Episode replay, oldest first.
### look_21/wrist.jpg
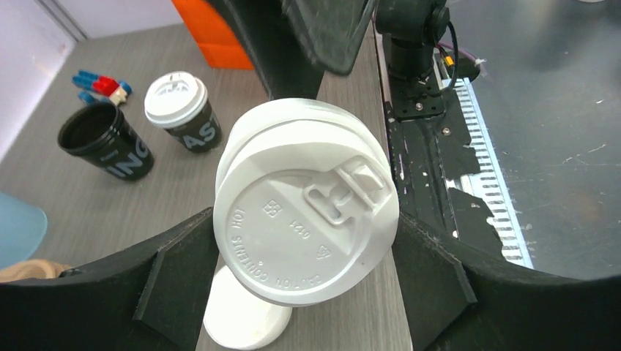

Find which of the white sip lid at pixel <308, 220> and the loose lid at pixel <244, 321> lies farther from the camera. The loose lid.
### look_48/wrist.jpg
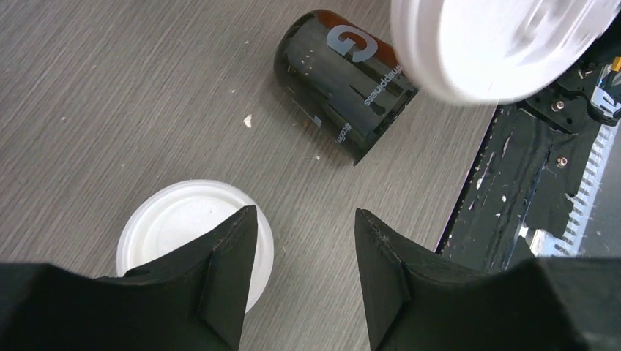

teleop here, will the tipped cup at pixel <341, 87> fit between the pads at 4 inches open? Yes.
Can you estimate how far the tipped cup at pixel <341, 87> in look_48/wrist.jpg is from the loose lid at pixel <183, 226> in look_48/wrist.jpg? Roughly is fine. 5 inches.
